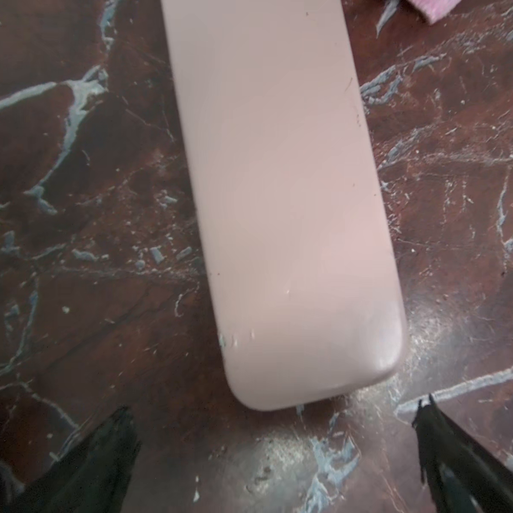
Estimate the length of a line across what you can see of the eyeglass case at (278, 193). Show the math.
Physical size: about 6.6 cm
Edges: (196, 209), (377, 175)
Size in pixels = sqrt((377 - 196)^2 + (209 - 175)^2) = 184 px
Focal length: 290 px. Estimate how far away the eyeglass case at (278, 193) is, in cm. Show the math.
Depth = focal length * physical size / size in pixels = 290 * 6.6 / 184 = 10.4 cm
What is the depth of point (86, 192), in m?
0.129
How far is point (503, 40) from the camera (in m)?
0.148
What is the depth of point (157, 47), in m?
0.136
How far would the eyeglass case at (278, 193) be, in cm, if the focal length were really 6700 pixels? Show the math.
Depth = focal length * physical size / size in pixels = 6700 * 6.6 / 184 = 240.3 cm
